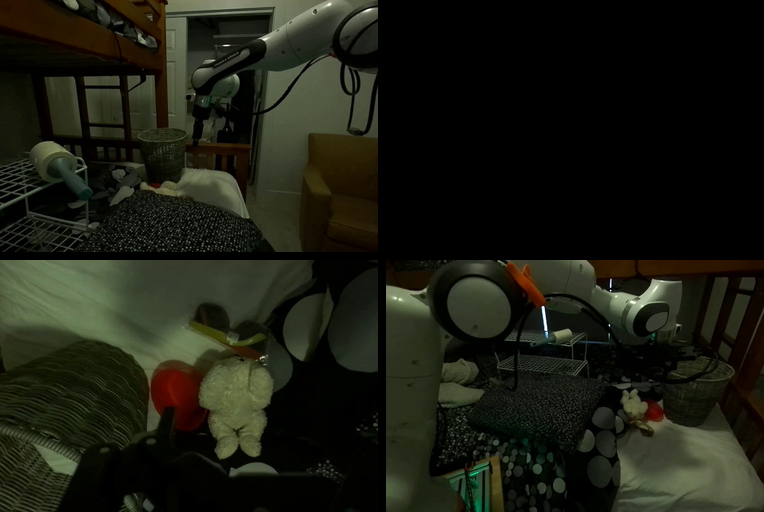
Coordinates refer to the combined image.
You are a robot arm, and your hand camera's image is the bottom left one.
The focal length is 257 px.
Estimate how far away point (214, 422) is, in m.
0.454
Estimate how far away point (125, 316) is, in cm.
43.6
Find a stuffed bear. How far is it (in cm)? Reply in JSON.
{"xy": [237, 400], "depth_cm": 41.1}
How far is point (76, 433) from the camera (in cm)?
24.7
